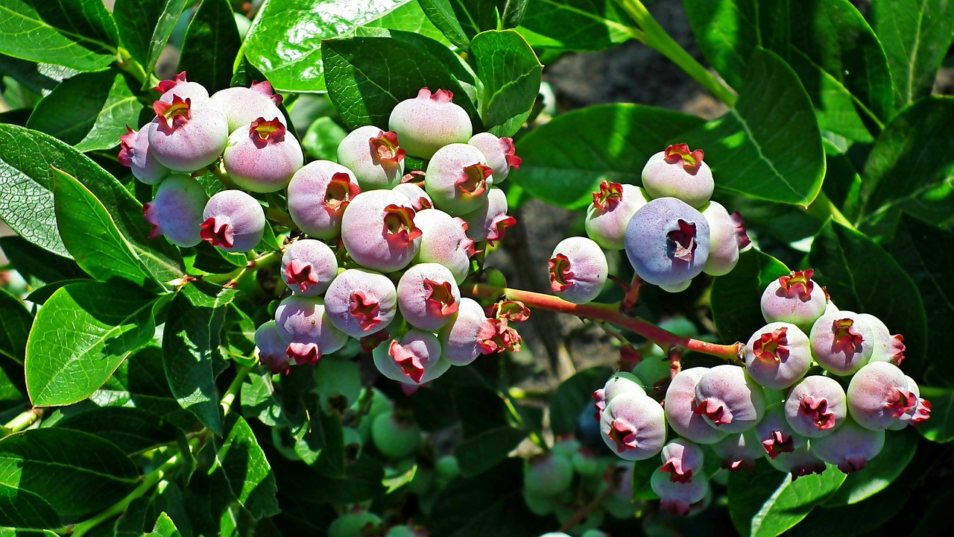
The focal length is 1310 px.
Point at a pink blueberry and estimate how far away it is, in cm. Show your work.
Pixel: (429, 122)
Endpoints: (387, 125), (469, 121)
Apparent size = √((469 − 387)² + (125 − 121)²) = 82 px
True size ≈ 1.2 cm
Depth = focal length × true size / apparent size = 1310 × 1.2 / 82 = 19.2 cm
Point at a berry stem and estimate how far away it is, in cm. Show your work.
Pixel: (608, 316)
Endpoints: (463, 286), (738, 354)
Apparent size = √((738 − 463)² + (354 − 286)²) = 283 px
True size ≈ 4.3 cm
Depth = focal length × true size / apparent size = 1310 × 4.3 / 283 = 19.9 cm
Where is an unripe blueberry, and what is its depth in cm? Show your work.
Pixel: (667, 242)
Endpoints: (661, 198), (673, 285)
Apparent size = √((673 − 661)² + (285 − 198)²) = 88 px
True size ≈ 1.3 cm
Depth = focal length × true size / apparent size = 1310 × 1.3 / 88 = 19.4 cm
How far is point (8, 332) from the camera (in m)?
0.230
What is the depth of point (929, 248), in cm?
23.2
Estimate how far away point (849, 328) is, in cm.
18.8
